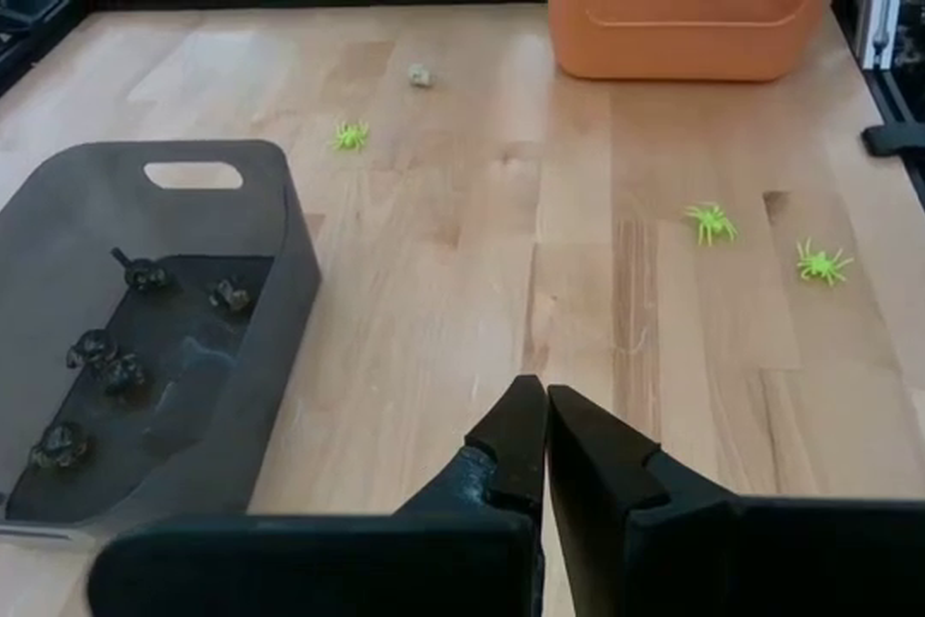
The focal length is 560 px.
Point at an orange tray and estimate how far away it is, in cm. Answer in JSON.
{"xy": [622, 40], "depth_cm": 40.2}
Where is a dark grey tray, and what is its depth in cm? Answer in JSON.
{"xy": [31, 290], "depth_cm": 27.9}
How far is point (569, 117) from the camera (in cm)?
41.2
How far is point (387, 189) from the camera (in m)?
0.381
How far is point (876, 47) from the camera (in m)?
0.416
